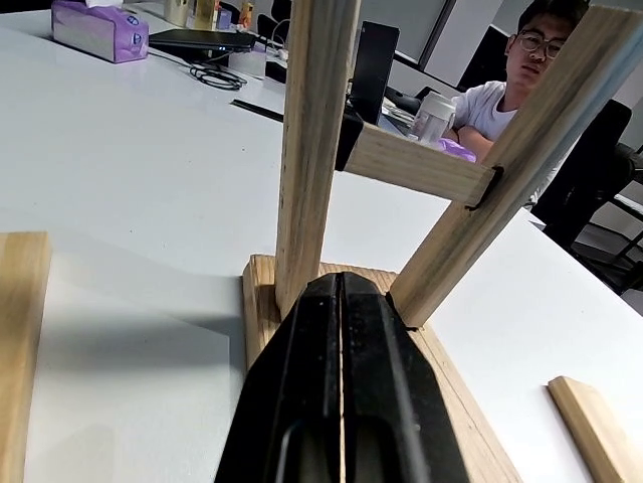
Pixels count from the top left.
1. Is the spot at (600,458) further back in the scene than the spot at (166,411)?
yes
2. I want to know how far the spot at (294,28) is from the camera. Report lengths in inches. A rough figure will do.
5
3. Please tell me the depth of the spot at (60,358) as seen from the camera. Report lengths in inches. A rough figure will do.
6
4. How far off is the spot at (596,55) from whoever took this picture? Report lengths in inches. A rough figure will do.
6
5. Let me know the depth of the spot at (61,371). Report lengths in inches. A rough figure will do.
6
